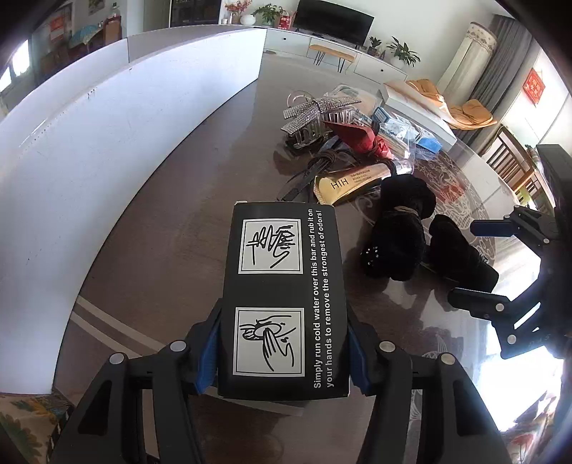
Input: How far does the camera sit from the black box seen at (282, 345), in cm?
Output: Its depth is about 8.9 centimeters.
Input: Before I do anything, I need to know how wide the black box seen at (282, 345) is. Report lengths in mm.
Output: 58 millimeters wide.
